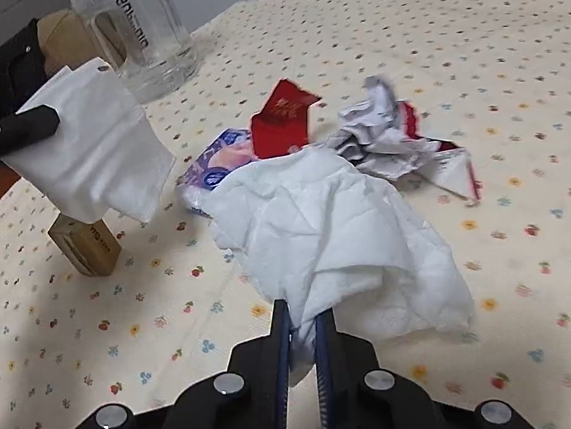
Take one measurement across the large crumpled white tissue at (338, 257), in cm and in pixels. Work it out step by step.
Real size: about 8.0 cm
Opposite edges: (291, 154), (377, 341)
Apparent size = sqrt((377 - 291)^2 + (341 - 154)^2) = 206 px
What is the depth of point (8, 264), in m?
0.296
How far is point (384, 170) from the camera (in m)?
0.210
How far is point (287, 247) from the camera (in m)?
0.126
